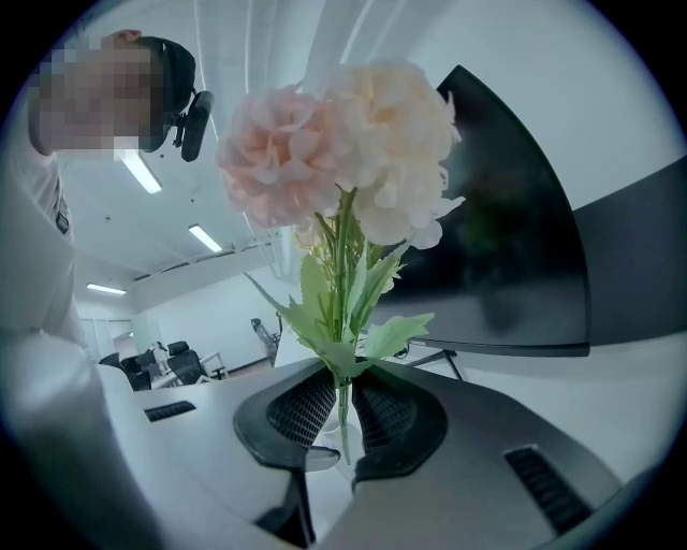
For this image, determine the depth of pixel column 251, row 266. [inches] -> 144.4 inches.
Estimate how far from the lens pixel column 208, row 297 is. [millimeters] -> 3125 millimeters.
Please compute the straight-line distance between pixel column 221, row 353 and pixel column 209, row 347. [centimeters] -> 31.4 centimeters.
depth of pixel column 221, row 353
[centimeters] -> 286.6 centimeters.
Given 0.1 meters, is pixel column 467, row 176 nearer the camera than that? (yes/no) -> No.
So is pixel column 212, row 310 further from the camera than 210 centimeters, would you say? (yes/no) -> Yes.
